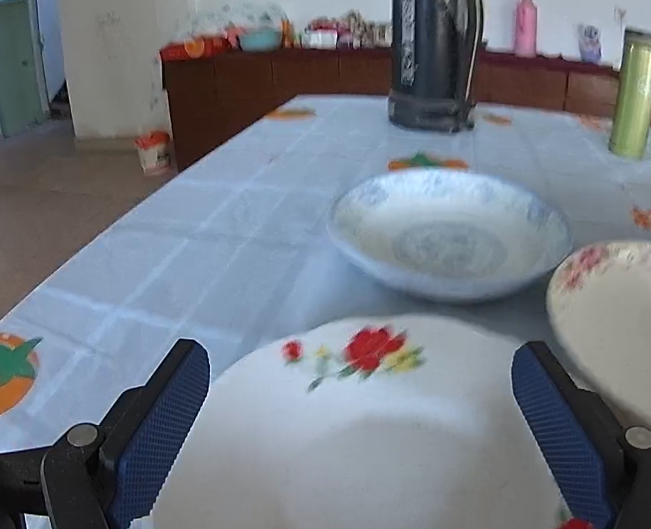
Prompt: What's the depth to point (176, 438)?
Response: 3.7 inches

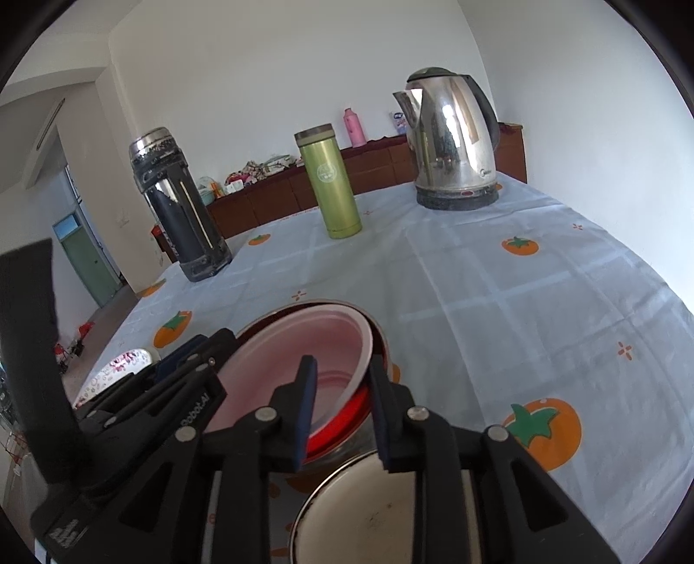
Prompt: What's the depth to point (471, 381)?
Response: 6.5 inches

